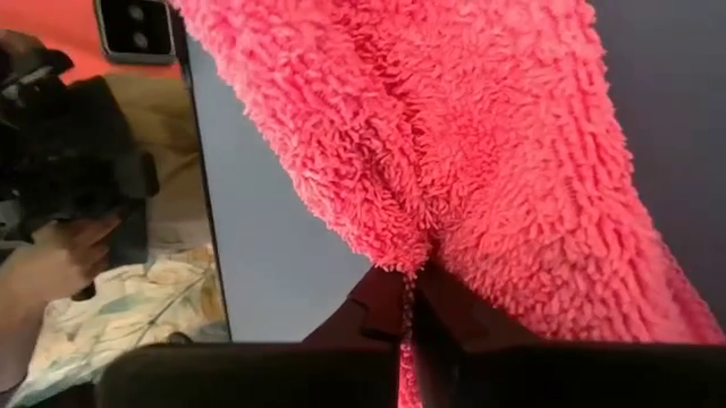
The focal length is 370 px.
Quick one: depth of the cloth seen at 455,135 (centimeters)? Format: JSON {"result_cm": 9.4}
More than 4 centimetres between the camera and the surface at 604,137? Format: JSON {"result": true}
Given the surface at 251,364 and the surface at 492,139, return the one farther from the camera. Format: JSON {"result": "surface at 492,139"}
What's the range from the camera to the surface at 403,61 (centimeters)? Format: JSON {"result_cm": 9.7}
Q: distance between the cloth seen at 455,135 and the surface at 403,61 (centimeters)? Format: JSON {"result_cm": 2.4}
